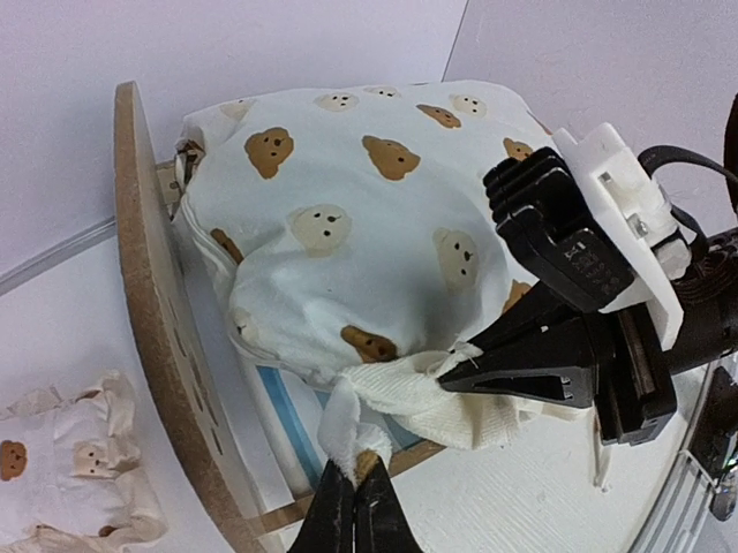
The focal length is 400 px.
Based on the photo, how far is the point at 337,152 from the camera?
0.887 feet

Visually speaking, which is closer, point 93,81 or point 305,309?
point 305,309

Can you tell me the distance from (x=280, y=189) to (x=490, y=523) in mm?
351

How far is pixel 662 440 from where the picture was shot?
38.0cm

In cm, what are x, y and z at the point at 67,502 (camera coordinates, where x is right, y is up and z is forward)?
(-23.3, -18.5, 21.5)

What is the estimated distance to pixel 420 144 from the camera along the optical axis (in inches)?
11.32

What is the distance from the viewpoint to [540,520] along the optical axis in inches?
12.46

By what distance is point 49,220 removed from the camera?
15.53 inches

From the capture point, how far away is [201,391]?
0.578 feet

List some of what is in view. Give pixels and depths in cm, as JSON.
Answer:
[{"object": "cushion", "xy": [381, 230], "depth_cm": 23.0}, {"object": "little pillow", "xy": [69, 472], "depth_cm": 22.9}]

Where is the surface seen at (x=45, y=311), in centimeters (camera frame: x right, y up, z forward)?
(-37.3, -4.9, 36.4)

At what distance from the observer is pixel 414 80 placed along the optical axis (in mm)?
718

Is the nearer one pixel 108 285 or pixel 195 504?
pixel 195 504

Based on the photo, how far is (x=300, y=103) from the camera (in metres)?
0.316

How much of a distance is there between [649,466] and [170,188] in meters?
0.639

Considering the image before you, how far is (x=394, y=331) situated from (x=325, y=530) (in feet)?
0.487

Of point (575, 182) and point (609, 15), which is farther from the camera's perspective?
point (609, 15)

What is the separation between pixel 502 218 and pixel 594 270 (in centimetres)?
3.1
